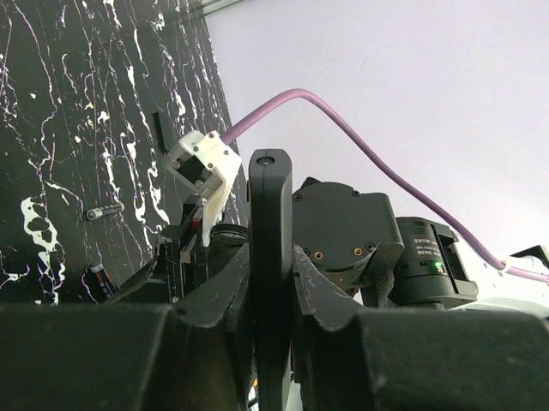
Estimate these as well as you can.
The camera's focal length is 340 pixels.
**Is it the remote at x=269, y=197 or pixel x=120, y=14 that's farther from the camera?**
pixel x=120, y=14

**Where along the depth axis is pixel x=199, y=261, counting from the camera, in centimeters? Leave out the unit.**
22.8

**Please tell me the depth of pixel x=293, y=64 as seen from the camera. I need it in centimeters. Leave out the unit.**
82.9

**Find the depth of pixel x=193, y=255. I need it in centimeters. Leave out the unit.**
22.4

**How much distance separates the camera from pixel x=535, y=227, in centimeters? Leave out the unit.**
74.3

